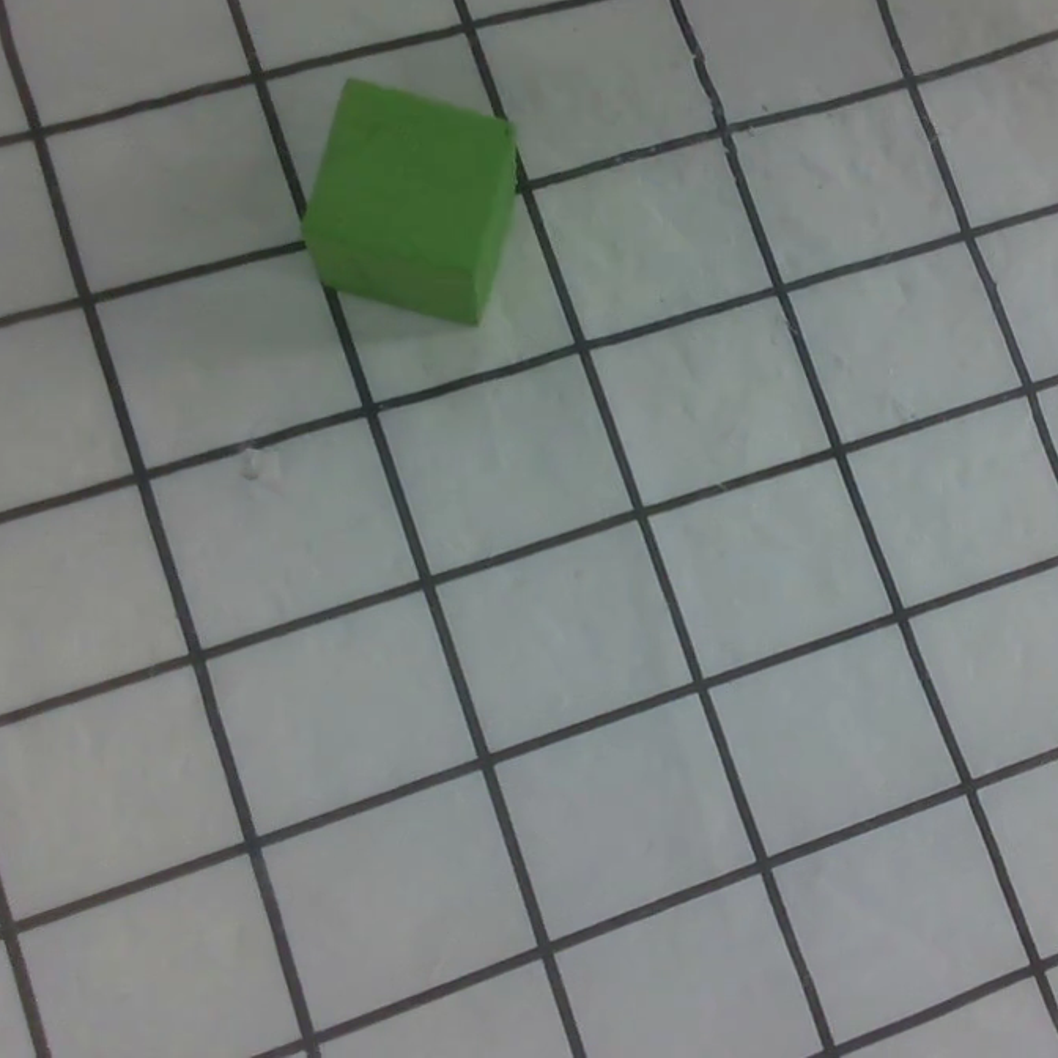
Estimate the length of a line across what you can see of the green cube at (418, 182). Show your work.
Actual span ≈ 4.6 cm
Edges: (385, 303), (442, 99)
Span in the image = √((442 − 385)² + (303 − 99)²) = 212 px
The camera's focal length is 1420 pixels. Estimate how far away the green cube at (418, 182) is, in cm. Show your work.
Distance = focal length × actual span ÷ span in the image = 1420 × 4.6 ÷ 212 = 30.8 cm
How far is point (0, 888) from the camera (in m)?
0.282
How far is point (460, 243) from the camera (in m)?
0.285
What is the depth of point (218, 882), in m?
0.288
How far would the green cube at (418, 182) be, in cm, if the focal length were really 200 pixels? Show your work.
Distance = focal length × actual span ÷ span in the image = 200 × 4.6 ÷ 212 = 4.3 cm
